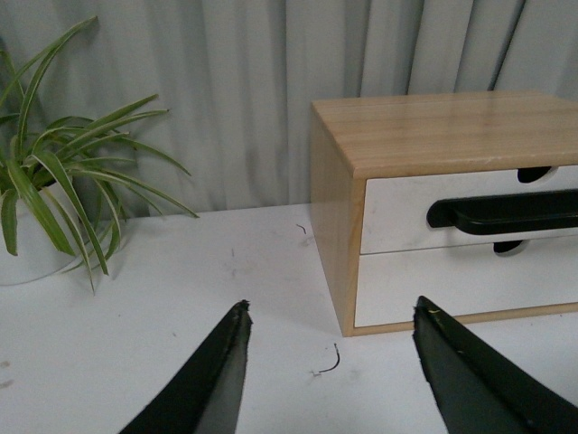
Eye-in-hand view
How far away does point (153, 104) sit from the point where this was shot? Give it in millimetres. A rough figure will do. Format: JSON
Answer: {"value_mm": 555}
I'd like the distance from the camera to point (98, 152). Give it in millimetres. A rough figure will do. Format: JSON
Answer: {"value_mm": 573}
Measure the straight-line distance from point (395, 403) to point (508, 393). Give it in millimetres. A rough figure will do. Format: JSON
Answer: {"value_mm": 317}
